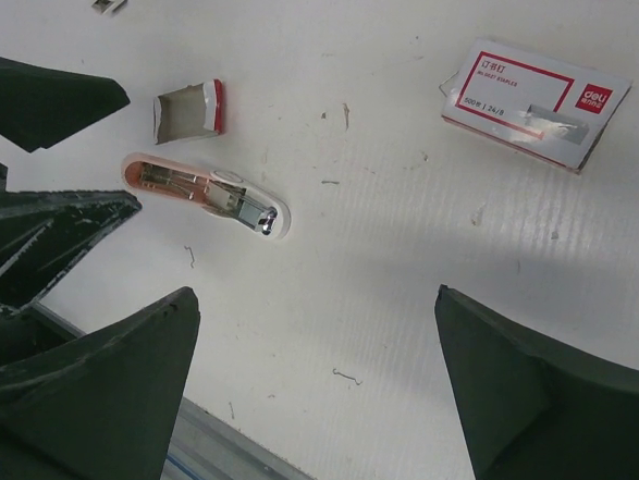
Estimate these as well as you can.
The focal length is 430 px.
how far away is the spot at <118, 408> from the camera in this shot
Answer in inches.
about 3.5 inches
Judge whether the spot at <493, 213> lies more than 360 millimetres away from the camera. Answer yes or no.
no
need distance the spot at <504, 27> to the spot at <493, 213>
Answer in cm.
about 8.9 centimetres
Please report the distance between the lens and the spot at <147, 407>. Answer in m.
about 0.105 metres
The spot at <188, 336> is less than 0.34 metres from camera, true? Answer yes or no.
yes
